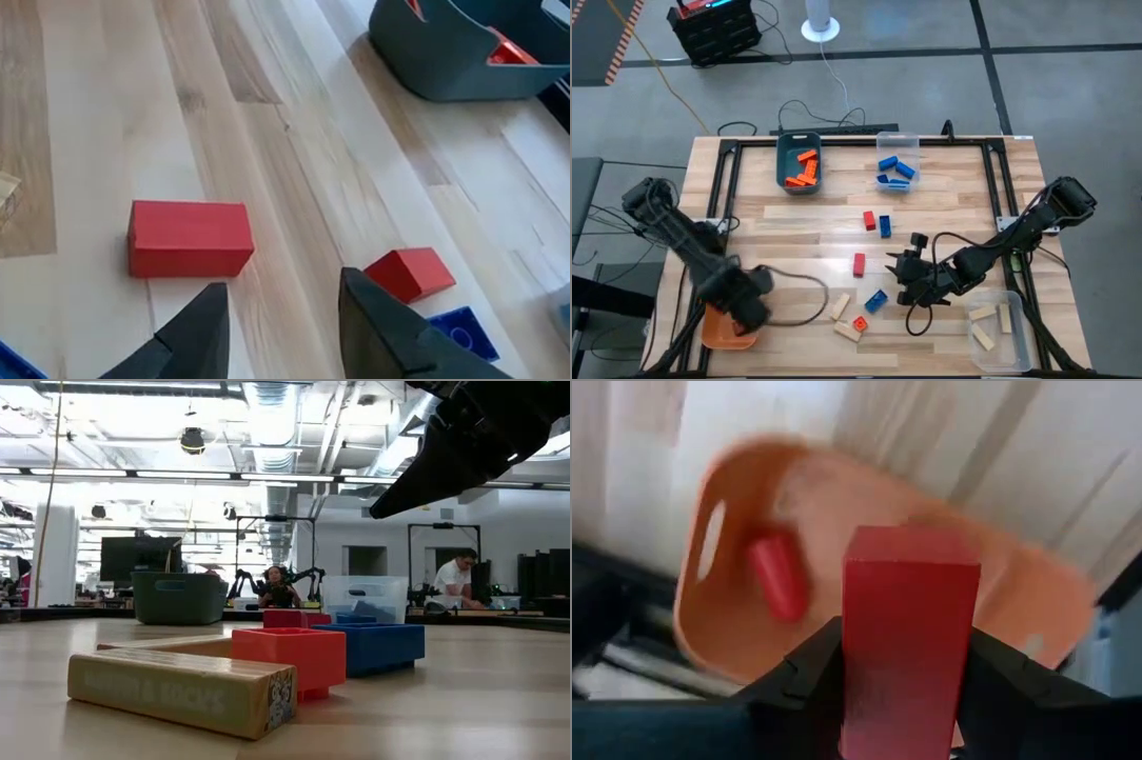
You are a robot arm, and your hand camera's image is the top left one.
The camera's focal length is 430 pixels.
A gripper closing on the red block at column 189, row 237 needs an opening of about 39 mm.
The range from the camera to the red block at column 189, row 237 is 212 mm.
